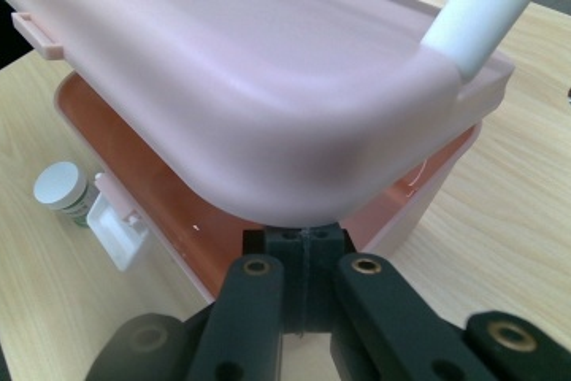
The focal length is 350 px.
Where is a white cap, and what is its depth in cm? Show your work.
Pixel: (61, 184)
Opposite edges: (43, 202), (76, 169)
Size in pixels = √((76 - 43)² + (202 - 169)²) = 47 px
True size ≈ 3.7 cm
Depth = focal length · true size / size in pixels = 350 · 3.7 / 47 = 27.6 cm
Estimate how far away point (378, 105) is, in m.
0.073
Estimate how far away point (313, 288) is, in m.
0.081
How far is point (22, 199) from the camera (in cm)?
35.5
